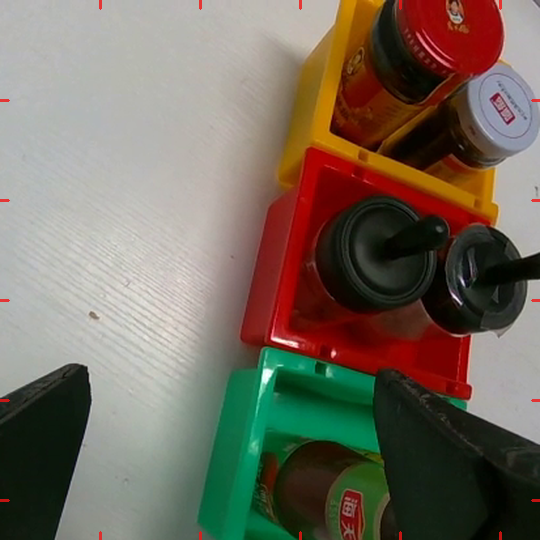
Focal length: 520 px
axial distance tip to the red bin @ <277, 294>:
4.2 inches
